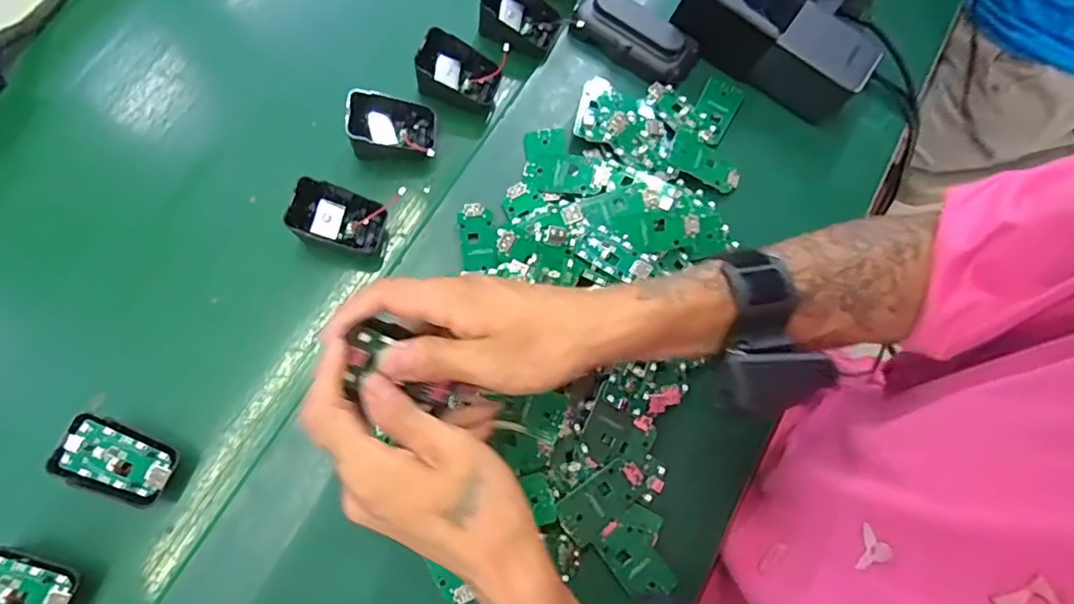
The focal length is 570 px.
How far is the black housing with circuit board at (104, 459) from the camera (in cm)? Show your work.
Opposite edges: (61, 438), (168, 485)
True size ≈ 7.7 cm
Apparent size = √((168 - 61)² + (485 - 438)²) = 117 px
Distance from the camera = focal length · true size / apparent size = 570 · 7.7 / 117 = 37.5 cm
